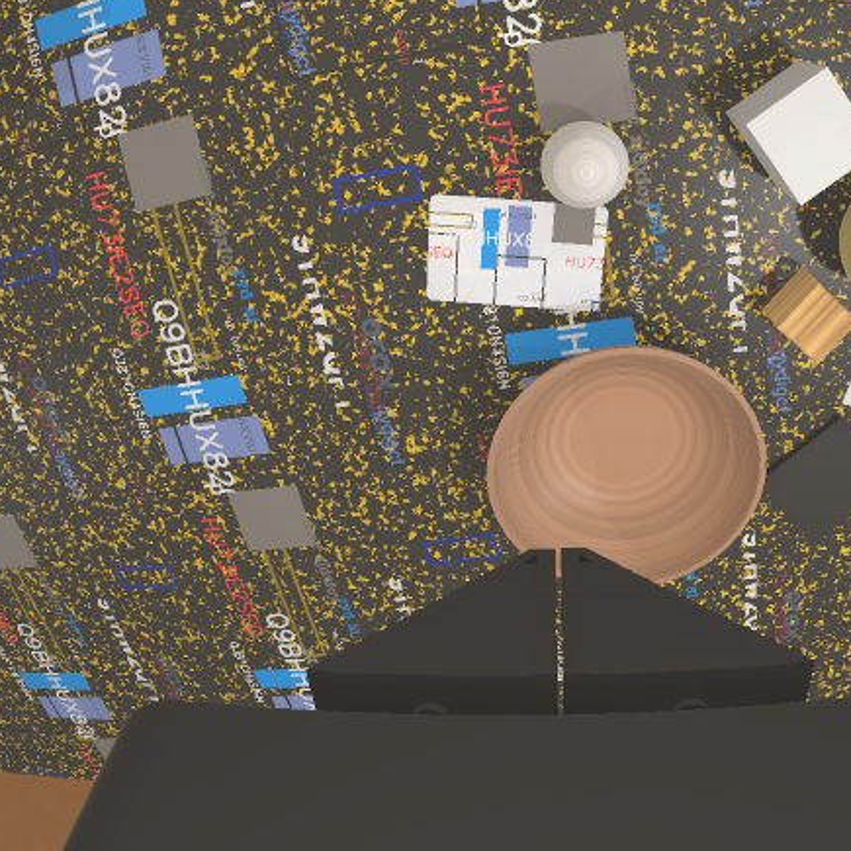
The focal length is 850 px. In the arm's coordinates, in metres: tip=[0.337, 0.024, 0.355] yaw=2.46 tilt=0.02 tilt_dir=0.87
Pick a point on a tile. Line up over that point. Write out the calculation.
Tile: at (826, 480)
Going straight down, the gripper lands at: (552, 221)
Error right in the image ≈ 0.152 m
Error up in the image ≈ -0.147 m
Image right, in the arm's axes = (cos(yaw), sin(yaw)) = (cos(2.46), sin(2.46)) = (-0.777, 0.630)
Image up, in the arm's axes = (-sin(yaw), cos(yaw)) = (-0.630, -0.777)
Move = error right × image right + error up × image up = 0.152 × (-0.777, 0.630) + (-0.147) × (-0.630, -0.777) = (-0.025, 0.210) m
Goal = tip + move = (0.337, 0.024) + (-0.025, 0.210) = (0.312, 0.234) m
Distance to move = √((-0.025)² + 0.210²) = 0.211 m
Lined up to begin with (within 0.02 m)? 0.211 ≥ 0.02, so no
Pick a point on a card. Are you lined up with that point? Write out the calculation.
Card: at (515, 253)
Going straight down, the gripper lands at: (552, 221)
Error right in the image ≈ -0.018 m
Error up in the image ≈ -0.016 m
Image right, in the arm's axes = (cos(yaw), sin(yaw)) = (cos(2.46), sin(2.46)) = (-0.777, 0.630)
Image up, in the arm's axes = (-sin(yaw), cos(yaw)) = (-0.630, -0.777)
Move = error right × image right + error up × image up = -0.018 × (-0.777, 0.630) + (-0.016) × (-0.630, -0.777) = (0.024, 0.001) m
Goal = tip + move = (0.337, 0.024) + (0.024, 0.001) = (0.361, 0.025) m
Distance to move = √(0.024² + 0.001²) = 0.024 m
Lined up (within 0.02 m)? 0.024 ≥ 0.02, so no
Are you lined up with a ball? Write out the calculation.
Ball: at (583, 165)
Going straight down, the gripper lands at: (552, 221)
Error right in the image ≈ 0.014 m
Error up in the image ≈ 0.035 m
Image right, in the arm's axes = (cos(yaw), sin(yaw)) = (cos(2.46), sin(2.46)) = (-0.777, 0.630)
Image up, in the arm's axes = (-sin(yaw), cos(yaw)) = (-0.630, -0.777)
Move = error right × image right + error up × image up = 0.014 × (-0.777, 0.630) + 0.035 × (-0.630, -0.777) = (-0.033, -0.018) m
Goal = tip + move = (0.337, 0.024) + (-0.033, -0.018) = (0.304, 0.006) m
Distance to move = √((-0.033)² + (-0.018)²) = 0.038 m
Lined up (within 0.02 m)? 0.038 ≥ 0.02, so no
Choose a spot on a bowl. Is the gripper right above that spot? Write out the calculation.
Bowl: at (628, 460)
Going straight down, the gripper lands at: (552, 221)
Error right in the image ≈ 0.039 m
Error up in the image ≈ -0.131 m
Image right, in the arm's axes = (cos(yaw), sin(yaw)) = (cos(2.46), sin(2.46)) = (-0.777, 0.630)
Image up, in the arm's axes = (-sin(yaw), cos(yaw)) = (-0.630, -0.777)
Move = error right × image right + error up × image up = 0.039 × (-0.777, 0.630) + (-0.131) × (-0.630, -0.777) = (0.052, 0.126) m
Goal = tip + move = (0.337, 0.024) + (0.052, 0.126) = (0.389, 0.150) m
Distance to move = √(0.052² + 0.126²) = 0.136 m
Lined up (within 0.02 m)? 0.136 ≥ 0.02, so no
